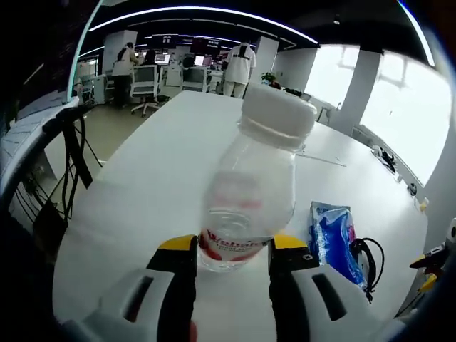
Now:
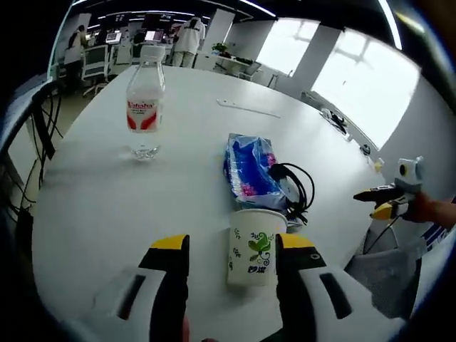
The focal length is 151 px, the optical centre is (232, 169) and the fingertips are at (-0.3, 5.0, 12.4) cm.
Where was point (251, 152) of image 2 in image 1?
[340, 232]
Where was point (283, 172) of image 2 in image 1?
[360, 246]
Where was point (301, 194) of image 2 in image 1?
[371, 269]
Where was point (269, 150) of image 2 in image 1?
[351, 222]
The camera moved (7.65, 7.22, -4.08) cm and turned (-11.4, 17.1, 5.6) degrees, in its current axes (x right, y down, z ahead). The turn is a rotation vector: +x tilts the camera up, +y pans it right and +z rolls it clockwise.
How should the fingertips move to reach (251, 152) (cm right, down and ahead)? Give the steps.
In image 1: (340, 232)
Lens distortion: too large to triangulate
Depth by eye ≈ 26.8 cm
Right of the camera ≈ 3.5 cm
Down from the camera ≈ -3.1 cm
Offset = (right, down, depth) - fingertips = (3.5, -3.1, 26.8) - (-0.3, 5.0, 12.4) = (3.8, -8.1, 14.4) cm
Between the fingers? no
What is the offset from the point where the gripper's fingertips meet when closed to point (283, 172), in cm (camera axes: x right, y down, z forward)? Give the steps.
In image 1: (360, 246)
Lens distortion: too large to triangulate
Depth by eye ≈ 29.4 cm
Right of the camera ≈ 10.5 cm
Down from the camera ≈ 0.6 cm
Offset = (right, down, depth) - fingertips = (10.5, 0.6, 29.4) - (-0.3, 5.0, 12.4) = (10.8, -4.4, 17.0) cm
Between the fingers? no
